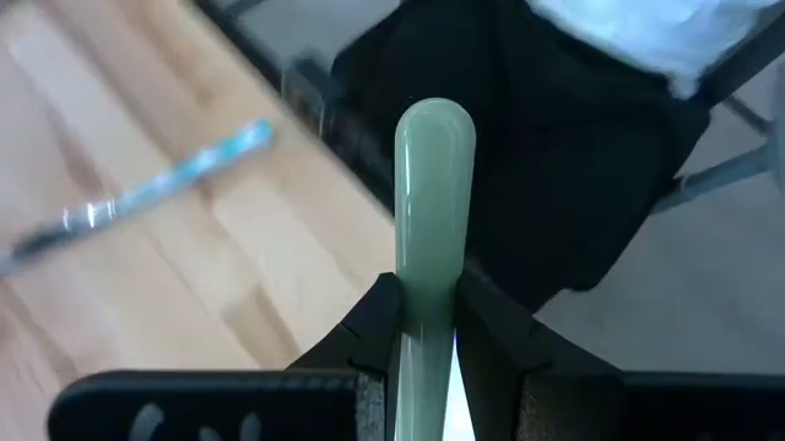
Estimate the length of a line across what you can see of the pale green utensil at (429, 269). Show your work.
True span ~ 1.6 cm
Edges: (396, 269), (461, 269)
Span in the image = 461 - 396 = 65 px
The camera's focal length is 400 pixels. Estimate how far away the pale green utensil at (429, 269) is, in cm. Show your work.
Depth = focal length * true span / span in the image = 400 * 1.6 / 65 = 9.8 cm
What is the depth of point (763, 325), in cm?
90.2
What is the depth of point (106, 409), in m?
0.034
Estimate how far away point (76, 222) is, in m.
0.264
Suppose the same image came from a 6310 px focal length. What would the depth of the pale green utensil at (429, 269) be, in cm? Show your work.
Depth = focal length * true span / span in the image = 6310 * 1.6 / 65 = 155.3 cm
